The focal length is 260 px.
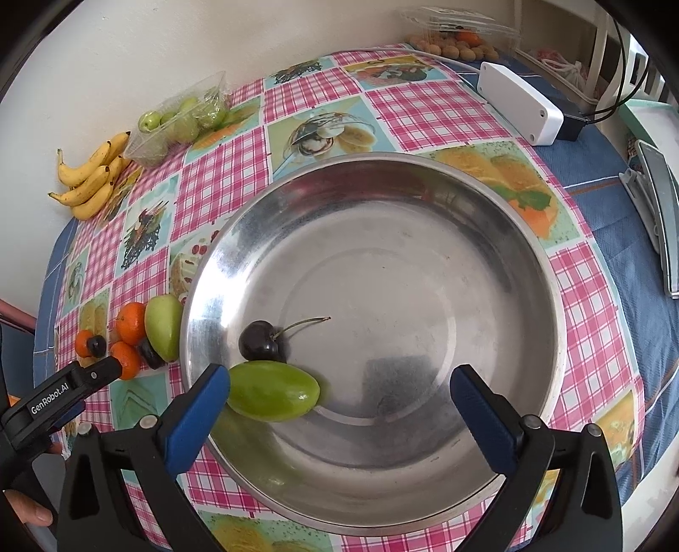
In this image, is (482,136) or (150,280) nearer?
(482,136)

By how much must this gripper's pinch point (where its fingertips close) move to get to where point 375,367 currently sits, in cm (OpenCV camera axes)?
(2.1, 0.9, 2.1)

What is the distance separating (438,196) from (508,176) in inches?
3.30

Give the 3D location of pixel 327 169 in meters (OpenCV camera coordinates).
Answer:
(-0.007, -0.085, 0.167)

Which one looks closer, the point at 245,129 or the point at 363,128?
the point at 363,128

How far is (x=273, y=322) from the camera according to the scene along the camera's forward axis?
0.173 metres

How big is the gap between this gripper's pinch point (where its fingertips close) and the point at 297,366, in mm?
42

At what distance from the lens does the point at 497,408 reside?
0.070 metres

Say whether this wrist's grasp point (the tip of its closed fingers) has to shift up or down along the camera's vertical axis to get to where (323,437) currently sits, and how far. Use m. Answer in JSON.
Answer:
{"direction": "down", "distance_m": 0.052}

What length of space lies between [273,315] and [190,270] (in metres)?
0.102

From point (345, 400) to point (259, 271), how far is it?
108mm

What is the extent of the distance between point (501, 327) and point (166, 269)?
0.934 ft

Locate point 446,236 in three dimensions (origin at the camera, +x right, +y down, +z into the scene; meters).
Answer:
(0.073, -0.037, 0.162)

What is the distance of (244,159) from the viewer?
0.790 ft

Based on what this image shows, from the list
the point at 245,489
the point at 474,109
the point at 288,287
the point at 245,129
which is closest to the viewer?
the point at 245,489

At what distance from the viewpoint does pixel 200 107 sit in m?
0.242

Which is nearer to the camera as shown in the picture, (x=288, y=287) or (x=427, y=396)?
(x=427, y=396)

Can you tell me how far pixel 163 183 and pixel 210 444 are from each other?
325 millimetres

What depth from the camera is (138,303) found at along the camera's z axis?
7.38 inches

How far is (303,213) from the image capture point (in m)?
0.185

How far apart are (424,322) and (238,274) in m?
0.131

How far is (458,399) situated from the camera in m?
0.097

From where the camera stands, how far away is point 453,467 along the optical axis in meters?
0.112

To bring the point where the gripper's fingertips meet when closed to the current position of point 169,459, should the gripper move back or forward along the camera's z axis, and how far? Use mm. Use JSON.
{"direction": "back", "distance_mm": 78}

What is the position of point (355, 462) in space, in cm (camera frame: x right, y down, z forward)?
(1.0, 10.2, 13.2)

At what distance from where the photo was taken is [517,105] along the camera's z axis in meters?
0.162

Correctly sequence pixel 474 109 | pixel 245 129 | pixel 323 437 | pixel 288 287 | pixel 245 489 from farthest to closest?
1. pixel 245 129
2. pixel 474 109
3. pixel 288 287
4. pixel 323 437
5. pixel 245 489
